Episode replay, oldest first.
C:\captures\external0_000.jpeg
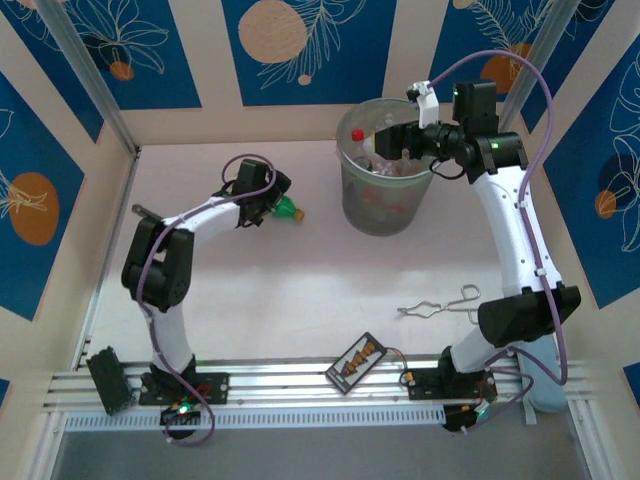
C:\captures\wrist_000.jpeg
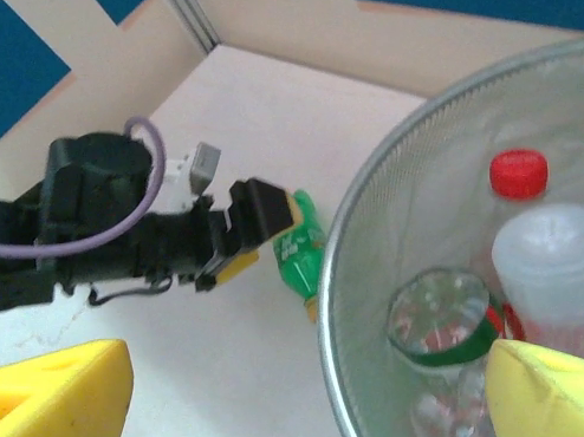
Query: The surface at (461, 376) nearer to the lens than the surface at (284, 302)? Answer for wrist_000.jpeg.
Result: yes
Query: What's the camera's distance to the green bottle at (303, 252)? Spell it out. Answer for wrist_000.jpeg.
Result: forty-nine centimetres
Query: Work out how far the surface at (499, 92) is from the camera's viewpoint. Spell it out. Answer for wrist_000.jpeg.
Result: twenty-five centimetres
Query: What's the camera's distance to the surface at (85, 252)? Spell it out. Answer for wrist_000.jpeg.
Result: thirty-four centimetres
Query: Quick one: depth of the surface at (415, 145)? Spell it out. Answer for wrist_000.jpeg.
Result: twenty-six centimetres
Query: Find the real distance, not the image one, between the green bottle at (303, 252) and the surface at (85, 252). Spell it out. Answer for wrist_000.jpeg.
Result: twenty-two centimetres
